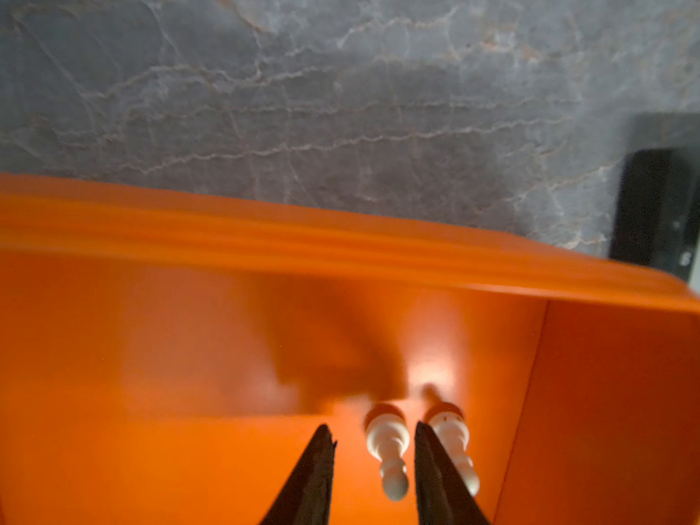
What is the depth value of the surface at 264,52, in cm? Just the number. 8.6
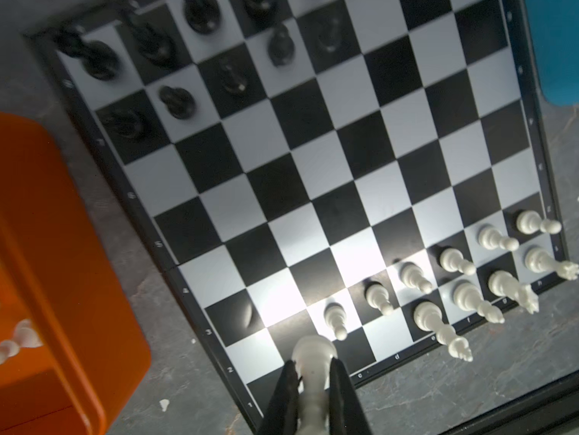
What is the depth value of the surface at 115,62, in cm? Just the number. 15.5
